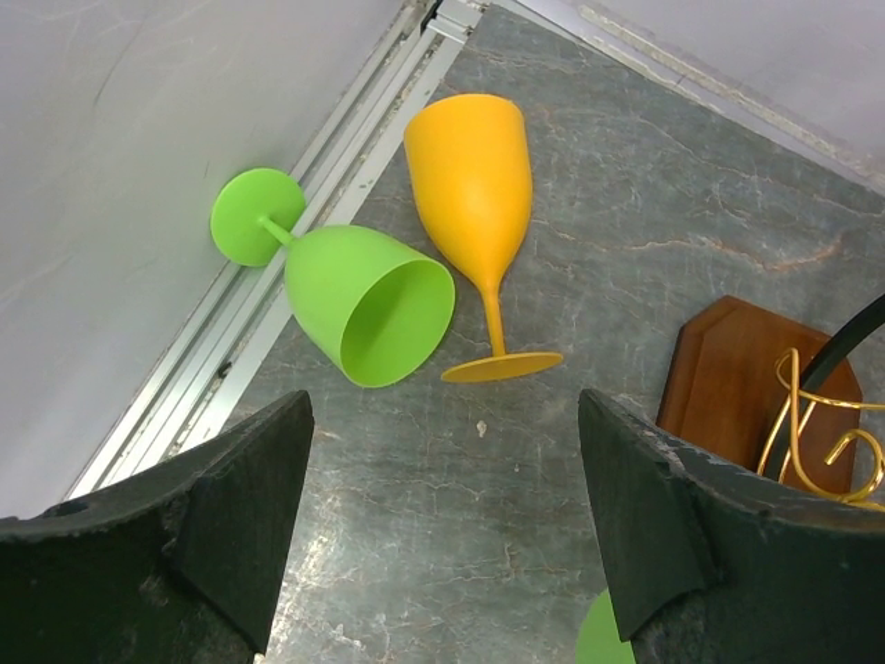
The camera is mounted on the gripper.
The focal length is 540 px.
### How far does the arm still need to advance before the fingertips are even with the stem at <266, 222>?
That'd be 23 cm.

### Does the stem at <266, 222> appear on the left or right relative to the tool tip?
The stem at <266, 222>? left.

